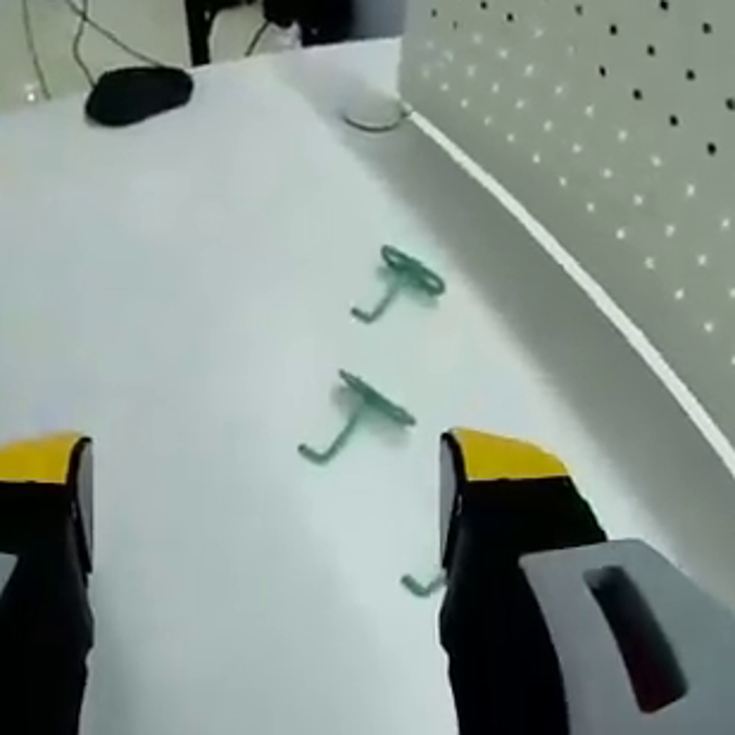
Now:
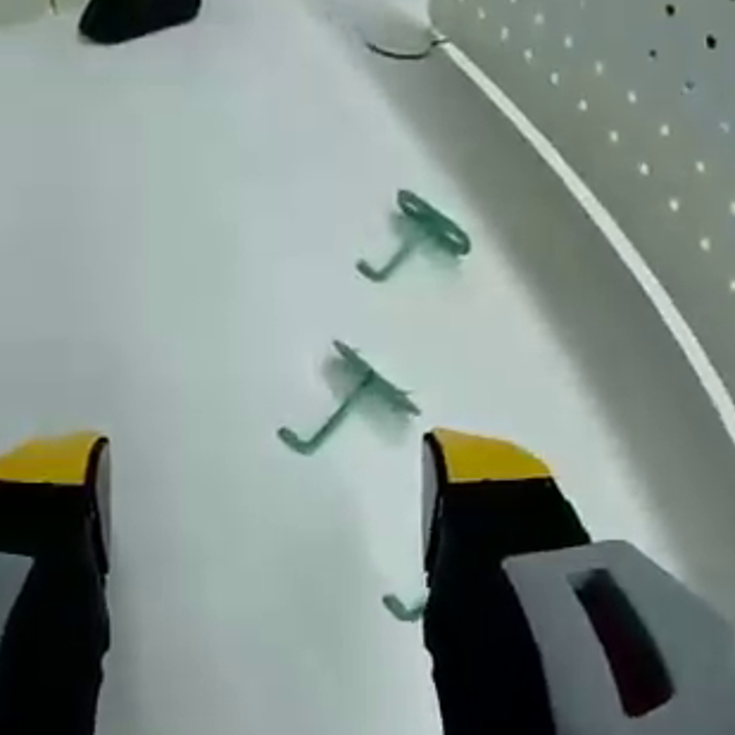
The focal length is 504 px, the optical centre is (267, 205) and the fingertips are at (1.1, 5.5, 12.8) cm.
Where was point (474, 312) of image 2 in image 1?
[455, 344]
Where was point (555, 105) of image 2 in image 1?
[513, 162]
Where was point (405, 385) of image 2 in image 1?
[402, 403]
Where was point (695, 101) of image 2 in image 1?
[642, 148]
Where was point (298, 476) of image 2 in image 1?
[311, 487]
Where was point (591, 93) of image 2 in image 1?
[542, 148]
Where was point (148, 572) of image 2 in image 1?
[163, 577]
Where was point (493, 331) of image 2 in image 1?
[472, 356]
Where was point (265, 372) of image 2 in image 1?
[280, 401]
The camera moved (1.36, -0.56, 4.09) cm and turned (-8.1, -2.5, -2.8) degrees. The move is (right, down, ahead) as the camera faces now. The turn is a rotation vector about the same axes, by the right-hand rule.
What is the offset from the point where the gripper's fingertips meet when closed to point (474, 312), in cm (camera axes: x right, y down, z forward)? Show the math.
In image 1: (455, 344)
Lens distortion: too large to triangulate
Depth by eye: about 20.9 cm
Right of the camera: about 9.3 cm
Down from the camera: about 4.8 cm
Offset = (right, down, depth) - fingertips = (9.3, 4.8, 20.9) - (1.1, 5.5, 12.8) = (8.2, -0.7, 8.1) cm
Would closing now pinch that exact spot? no
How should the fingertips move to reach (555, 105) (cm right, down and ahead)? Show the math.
In image 1: (513, 162)
Lens distortion: too large to triangulate
Depth by eye: about 25.7 cm
Right of the camera: about 16.9 cm
Down from the camera: about -5.9 cm
Offset = (right, down, depth) - fingertips = (16.9, -5.9, 25.7) - (1.1, 5.5, 12.8) = (15.8, -11.4, 12.9) cm
Would closing now pinch that exact spot? no
